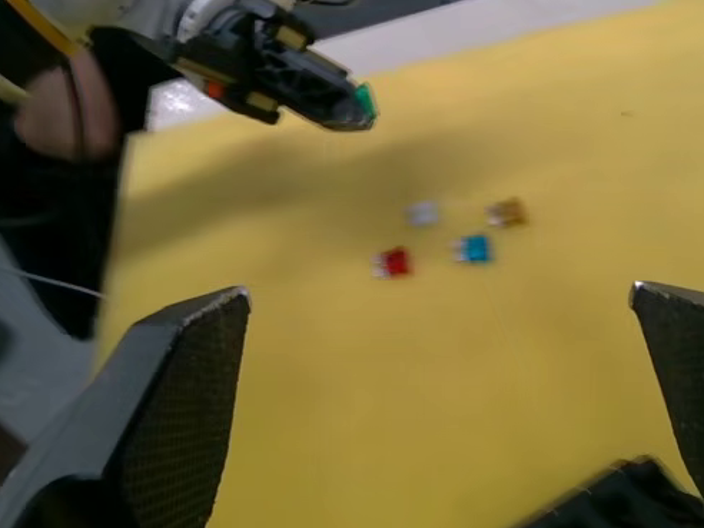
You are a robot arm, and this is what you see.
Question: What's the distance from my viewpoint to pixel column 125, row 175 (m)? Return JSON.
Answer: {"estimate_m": 0.446}

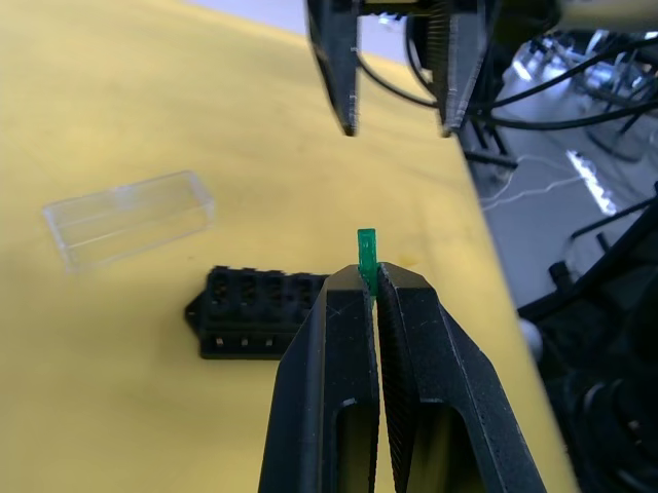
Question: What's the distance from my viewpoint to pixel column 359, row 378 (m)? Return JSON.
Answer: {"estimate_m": 0.060}

